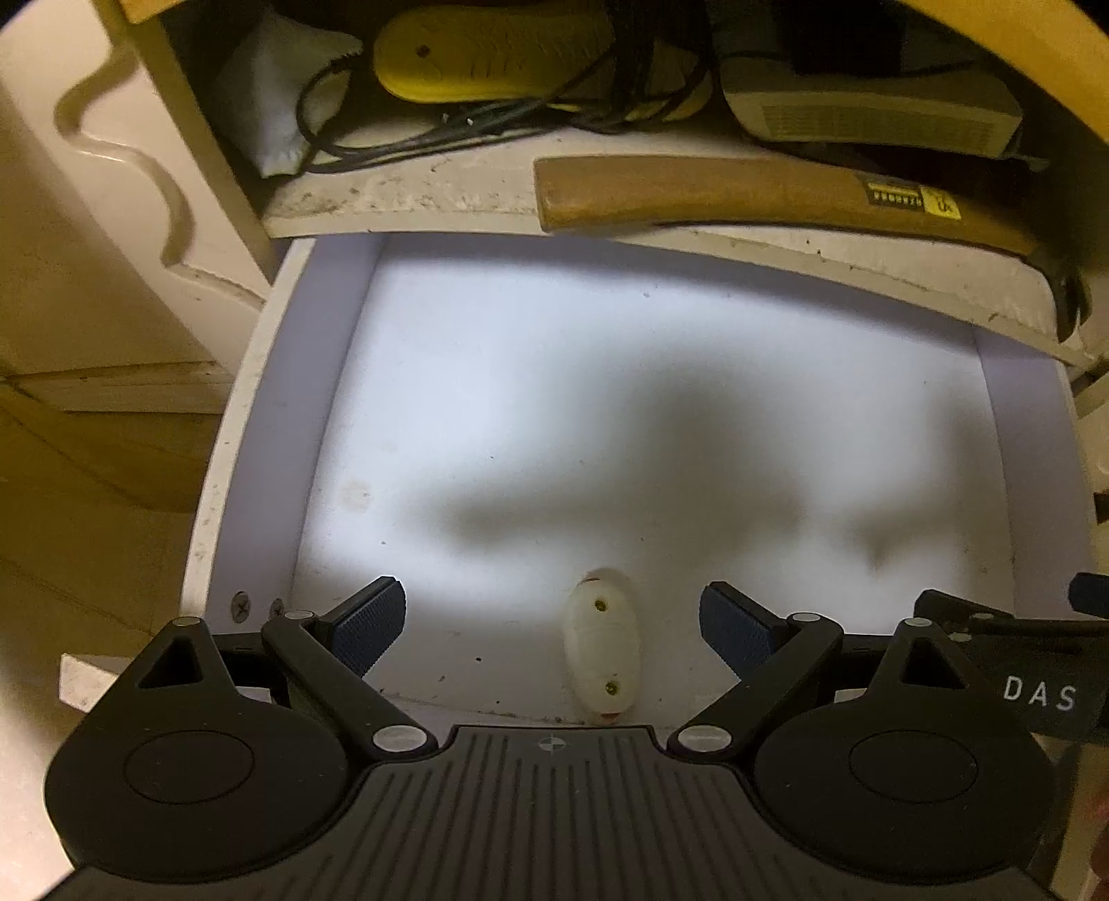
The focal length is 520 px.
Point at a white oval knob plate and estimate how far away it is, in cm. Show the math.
Location: (601, 649)
Edge pixels: (563, 647), (642, 643)
Apparent size = sqrt((642 - 563)^2 + (647 - 643)^2) = 79 px
True size ≈ 3.2 cm
Depth = focal length * true size / apparent size = 520 * 3.2 / 79 = 21.1 cm
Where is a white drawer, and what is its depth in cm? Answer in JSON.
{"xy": [271, 443], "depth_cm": 19.6}
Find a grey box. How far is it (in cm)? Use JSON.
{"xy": [865, 111], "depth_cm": 16.1}
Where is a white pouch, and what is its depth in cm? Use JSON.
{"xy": [277, 97], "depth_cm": 15.8}
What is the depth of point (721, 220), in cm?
18.2
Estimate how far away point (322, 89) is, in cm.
16.7
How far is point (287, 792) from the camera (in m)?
0.05
